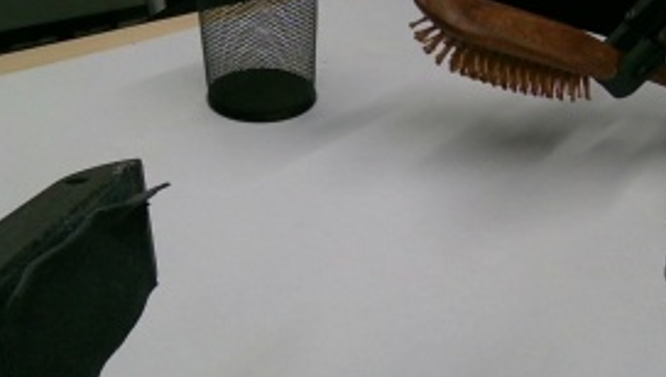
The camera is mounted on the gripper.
Depth-wise, which is further back, the spot at pixel (8, 172) or the spot at pixel (45, 265)? Use a full sentence.
Between the spot at pixel (8, 172) and the spot at pixel (45, 265), the object deeper in the scene is the spot at pixel (8, 172).

Depth to the spot at pixel (275, 116), please. Use a full sentence.
The depth at the spot at pixel (275, 116) is 39.2 centimeters.

From the camera, how far is the spot at pixel (459, 294)? Use a full sentence.
The camera sees the spot at pixel (459, 294) at a depth of 25.8 centimeters.

Which of the spot at pixel (145, 79) or the spot at pixel (368, 140) is the shorter distance from the camera? Use a full sentence.
The nearer to the camera, of the spot at pixel (145, 79) and the spot at pixel (368, 140), is the spot at pixel (368, 140).

Checking: how far is the spot at pixel (561, 223) from my camera right now? Use a full sentence.
As far as I can tell, the spot at pixel (561, 223) is 30.7 centimeters from the camera.

What is the true 3D distance from the spot at pixel (8, 172) to the spot at pixel (145, 79)? Reply in plain English.
Straight-line distance, the spot at pixel (8, 172) to the spot at pixel (145, 79): 14.6 centimeters.

